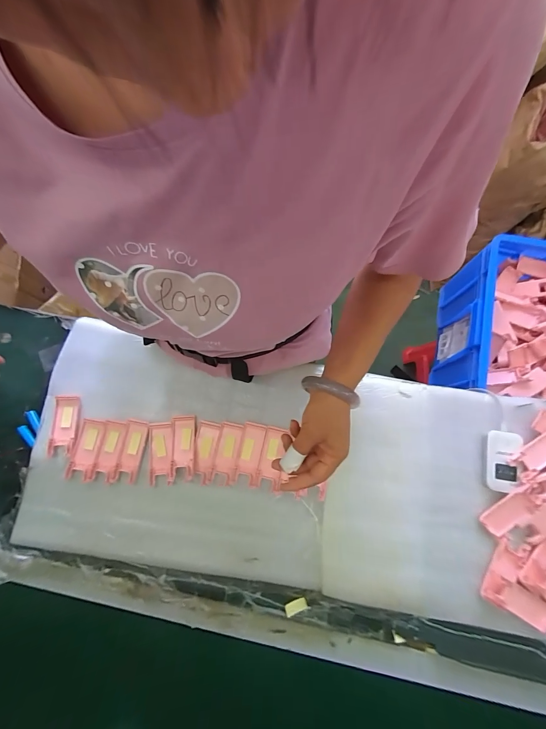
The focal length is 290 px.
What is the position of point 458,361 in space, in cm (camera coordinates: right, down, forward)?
(42.9, -0.7, 68.0)

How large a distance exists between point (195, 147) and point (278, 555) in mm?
527

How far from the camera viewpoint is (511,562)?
0.454 m

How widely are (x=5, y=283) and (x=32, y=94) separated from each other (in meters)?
1.134

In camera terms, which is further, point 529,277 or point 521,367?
point 529,277

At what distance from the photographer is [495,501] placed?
0.475 metres

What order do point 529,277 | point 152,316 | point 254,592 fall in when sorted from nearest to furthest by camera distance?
point 152,316 → point 254,592 → point 529,277

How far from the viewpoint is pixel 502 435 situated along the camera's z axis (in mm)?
494

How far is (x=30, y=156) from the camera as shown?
18.5cm

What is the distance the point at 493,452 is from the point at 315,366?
0.324 m

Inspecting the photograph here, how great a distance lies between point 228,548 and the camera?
18.93 inches

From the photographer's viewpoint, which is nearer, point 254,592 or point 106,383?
point 254,592

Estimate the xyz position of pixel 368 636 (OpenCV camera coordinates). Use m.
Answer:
(0.145, 0.411, 0.445)

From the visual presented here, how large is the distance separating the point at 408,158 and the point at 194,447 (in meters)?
0.475

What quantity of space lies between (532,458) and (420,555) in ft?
0.791

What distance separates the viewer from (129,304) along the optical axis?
25.9cm

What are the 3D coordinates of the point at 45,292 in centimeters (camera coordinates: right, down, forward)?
(-88.9, -28.0, 115.1)

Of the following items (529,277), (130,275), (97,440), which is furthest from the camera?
(529,277)

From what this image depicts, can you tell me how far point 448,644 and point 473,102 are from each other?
0.639 m

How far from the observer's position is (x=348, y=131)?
0.503 ft

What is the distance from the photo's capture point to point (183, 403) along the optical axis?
0.525 m

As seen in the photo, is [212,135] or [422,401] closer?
[212,135]

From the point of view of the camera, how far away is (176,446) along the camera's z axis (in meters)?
0.503
